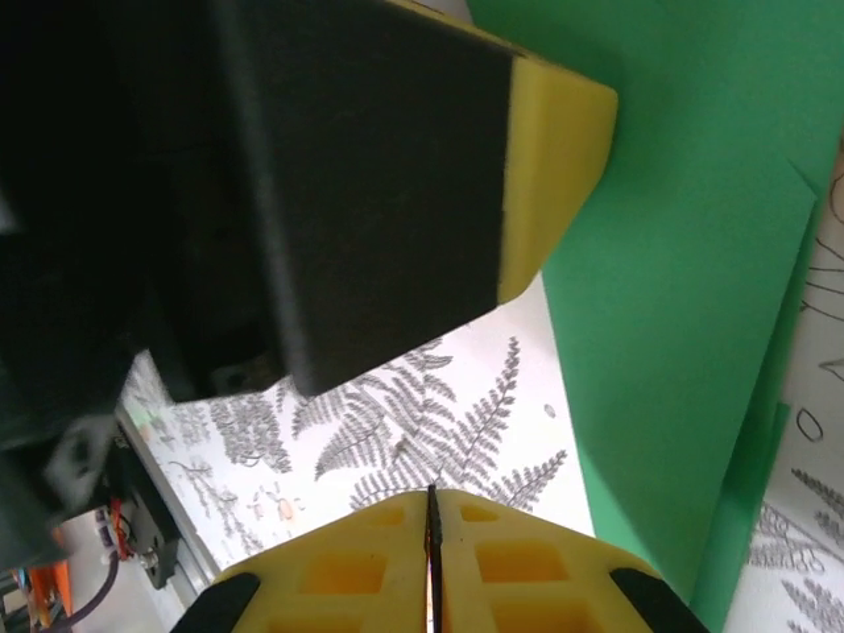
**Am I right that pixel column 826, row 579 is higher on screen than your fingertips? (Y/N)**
N.

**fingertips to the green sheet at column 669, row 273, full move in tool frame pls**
4.4 centimeters to the right, 3.9 centimeters up, 2.0 centimeters forward.

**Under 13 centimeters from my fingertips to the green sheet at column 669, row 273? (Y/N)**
Y.

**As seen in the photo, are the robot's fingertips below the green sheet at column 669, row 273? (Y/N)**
Y.

